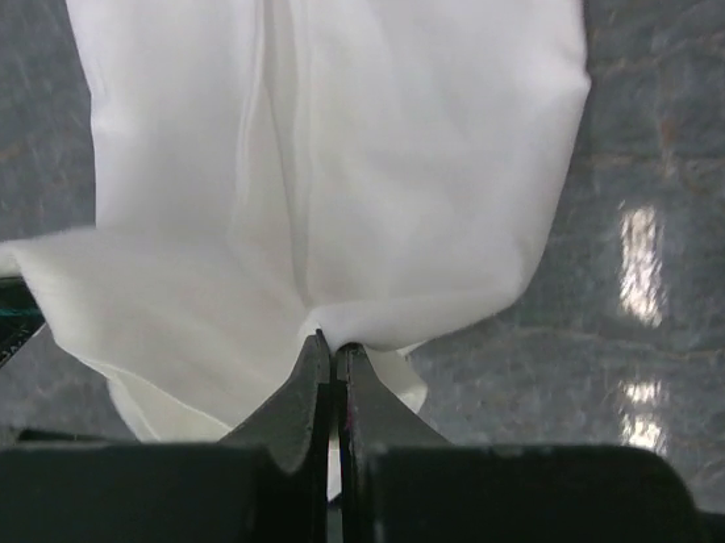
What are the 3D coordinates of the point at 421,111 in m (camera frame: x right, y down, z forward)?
(0.024, -0.066, 0.214)

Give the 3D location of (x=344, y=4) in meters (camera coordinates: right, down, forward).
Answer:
(-0.008, -0.112, 0.217)

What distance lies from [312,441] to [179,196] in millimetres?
211

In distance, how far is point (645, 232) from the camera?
0.201 meters

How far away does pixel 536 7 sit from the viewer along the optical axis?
0.640 feet

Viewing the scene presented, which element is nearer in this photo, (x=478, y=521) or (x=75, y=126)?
(x=478, y=521)

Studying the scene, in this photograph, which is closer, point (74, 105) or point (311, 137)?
point (311, 137)

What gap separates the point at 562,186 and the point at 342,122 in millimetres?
95

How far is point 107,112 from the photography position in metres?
0.268

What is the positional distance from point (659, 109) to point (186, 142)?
209mm

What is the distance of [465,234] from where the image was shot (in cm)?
20.9

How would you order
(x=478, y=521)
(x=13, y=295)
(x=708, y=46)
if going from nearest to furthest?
(x=478, y=521) → (x=13, y=295) → (x=708, y=46)

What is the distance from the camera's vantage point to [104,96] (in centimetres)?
26.6

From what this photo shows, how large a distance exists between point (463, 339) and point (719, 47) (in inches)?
5.63

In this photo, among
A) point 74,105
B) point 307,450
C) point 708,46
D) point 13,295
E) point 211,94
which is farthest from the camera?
point 74,105

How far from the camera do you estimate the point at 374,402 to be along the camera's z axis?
0.095m

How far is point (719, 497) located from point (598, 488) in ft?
0.746

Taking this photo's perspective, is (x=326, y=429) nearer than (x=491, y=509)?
No

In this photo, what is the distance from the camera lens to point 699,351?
201mm

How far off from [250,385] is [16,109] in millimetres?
243

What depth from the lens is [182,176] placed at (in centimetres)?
25.8

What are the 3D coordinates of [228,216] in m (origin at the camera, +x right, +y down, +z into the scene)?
(-0.064, -0.026, 0.242)

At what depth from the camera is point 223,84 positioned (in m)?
0.243
